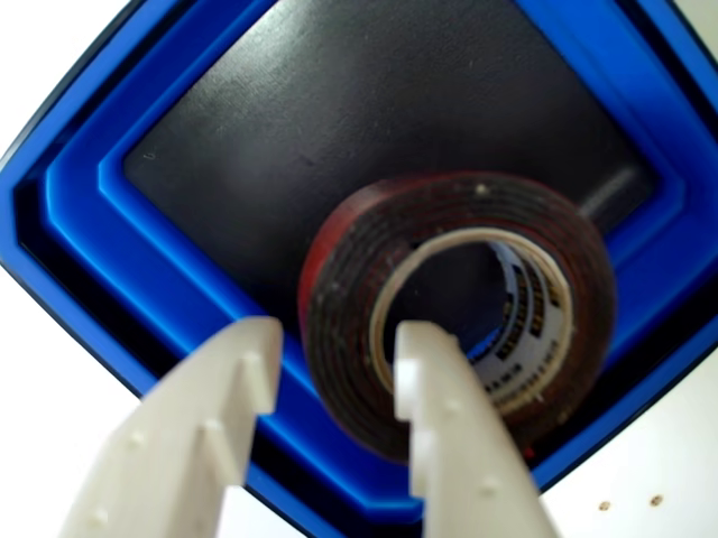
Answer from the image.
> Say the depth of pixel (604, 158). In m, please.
~0.147 metres
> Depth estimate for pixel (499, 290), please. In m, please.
~0.156 metres
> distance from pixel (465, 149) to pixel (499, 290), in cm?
~8.0 centimetres
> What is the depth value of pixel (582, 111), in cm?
~14.3 centimetres
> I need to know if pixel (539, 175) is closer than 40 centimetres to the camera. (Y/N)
Y
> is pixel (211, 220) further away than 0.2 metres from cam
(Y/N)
N
